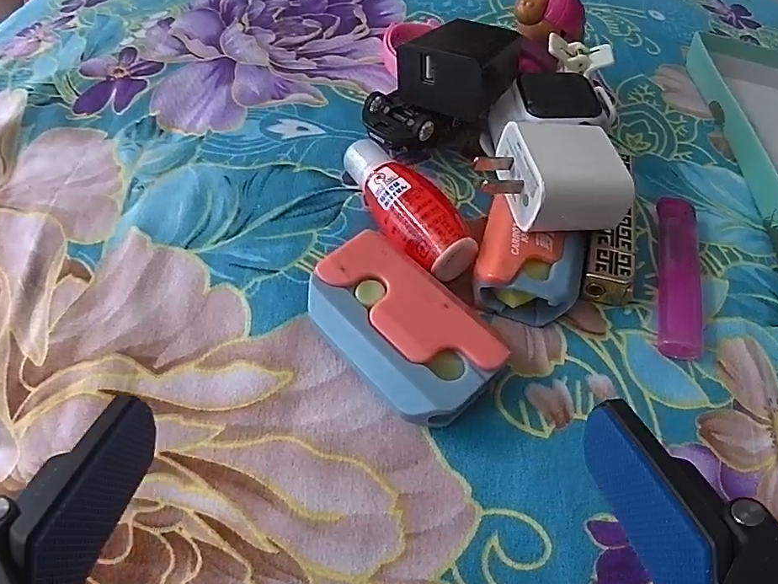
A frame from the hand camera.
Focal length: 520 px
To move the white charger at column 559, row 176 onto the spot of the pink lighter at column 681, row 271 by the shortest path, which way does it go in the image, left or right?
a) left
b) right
b
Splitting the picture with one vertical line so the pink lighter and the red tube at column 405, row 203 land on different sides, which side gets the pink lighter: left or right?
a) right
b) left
a
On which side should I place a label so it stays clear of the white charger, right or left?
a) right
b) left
b
